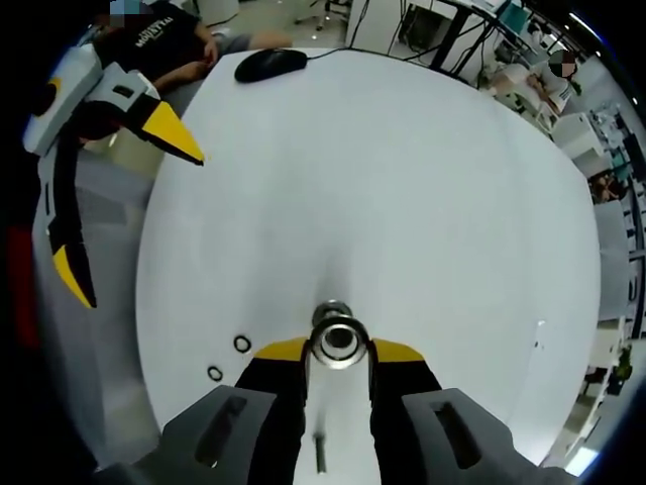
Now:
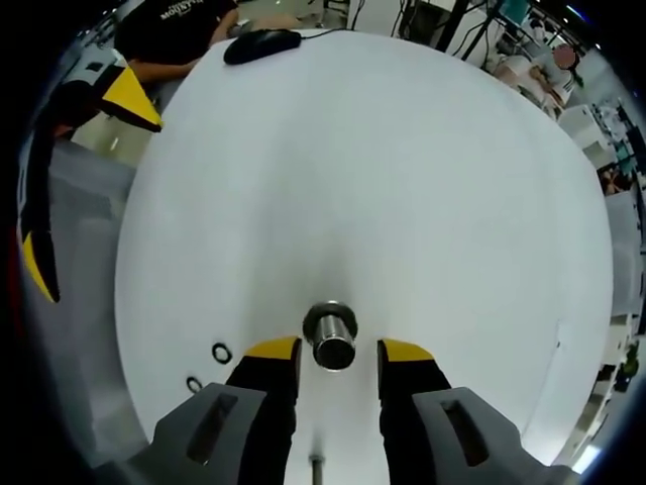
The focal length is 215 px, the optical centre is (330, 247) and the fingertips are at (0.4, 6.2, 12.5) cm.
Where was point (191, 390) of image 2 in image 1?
[211, 378]
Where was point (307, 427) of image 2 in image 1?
[312, 411]
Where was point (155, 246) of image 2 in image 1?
[176, 252]
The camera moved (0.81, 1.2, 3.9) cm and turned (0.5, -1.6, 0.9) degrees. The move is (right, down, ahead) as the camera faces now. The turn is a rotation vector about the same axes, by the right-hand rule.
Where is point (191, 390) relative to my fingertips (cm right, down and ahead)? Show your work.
Match in image 1: (211, 378)
Lens distortion: too large to triangulate
Depth by eye: about 13.5 cm
Right of the camera: about -13.1 cm
Down from the camera: about 13.4 cm
From the fingertips = (right, down, depth) - fingertips = (-13.1, 13.4, 13.5) - (0.4, 6.2, 12.5) = (-13.5, 7.2, 1.0) cm
Would closing now pinch that exact spot? no
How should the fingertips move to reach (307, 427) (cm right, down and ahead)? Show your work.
Match in image 1: (312, 411)
Lens distortion: too large to triangulate
Depth by eye: about 13.6 cm
Right of the camera: about -2.0 cm
Down from the camera: about 15.6 cm
From the fingertips = (right, down, depth) - fingertips = (-2.0, 15.6, 13.6) - (0.4, 6.2, 12.5) = (-2.4, 9.4, 1.1) cm
Would closing now pinch that exact spot? no
